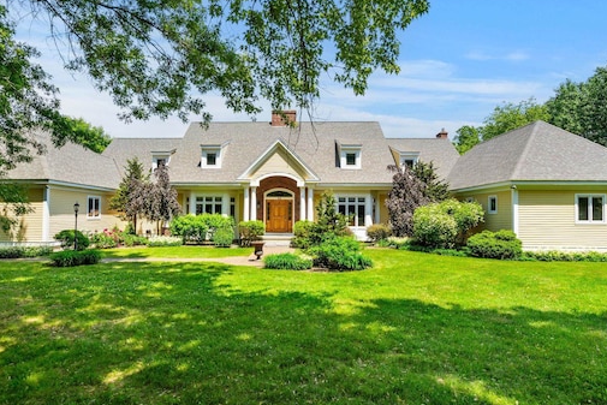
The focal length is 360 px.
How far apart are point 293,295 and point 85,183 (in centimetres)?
1641

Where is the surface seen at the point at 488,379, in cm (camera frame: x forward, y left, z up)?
(451, -224, -215)

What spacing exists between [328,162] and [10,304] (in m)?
18.6

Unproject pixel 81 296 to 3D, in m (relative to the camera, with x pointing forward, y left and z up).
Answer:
(8.09, 5.15, -2.16)

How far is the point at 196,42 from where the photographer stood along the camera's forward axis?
6236mm

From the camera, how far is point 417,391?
414 cm

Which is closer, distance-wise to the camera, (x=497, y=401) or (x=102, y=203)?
(x=497, y=401)

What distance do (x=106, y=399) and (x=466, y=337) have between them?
5216mm

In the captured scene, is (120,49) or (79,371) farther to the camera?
(120,49)

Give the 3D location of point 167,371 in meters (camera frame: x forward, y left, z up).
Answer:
(4.45, 1.71, -2.12)

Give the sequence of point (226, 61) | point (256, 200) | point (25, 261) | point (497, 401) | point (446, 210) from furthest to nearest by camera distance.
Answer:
point (256, 200) > point (446, 210) > point (25, 261) > point (226, 61) > point (497, 401)

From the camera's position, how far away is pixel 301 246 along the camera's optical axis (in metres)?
17.5

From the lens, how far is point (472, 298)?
8.70m

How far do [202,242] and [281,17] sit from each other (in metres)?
17.0

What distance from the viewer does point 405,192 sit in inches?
799

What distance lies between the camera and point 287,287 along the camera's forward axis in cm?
943

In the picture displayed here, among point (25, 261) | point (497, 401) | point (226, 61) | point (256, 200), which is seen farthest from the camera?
point (256, 200)

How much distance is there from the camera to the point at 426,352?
5246mm

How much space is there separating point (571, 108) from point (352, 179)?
2535 centimetres

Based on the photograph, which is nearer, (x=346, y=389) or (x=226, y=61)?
(x=346, y=389)

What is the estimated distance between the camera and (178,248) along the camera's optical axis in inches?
737

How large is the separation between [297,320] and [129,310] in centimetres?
340

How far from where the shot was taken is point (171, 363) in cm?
467
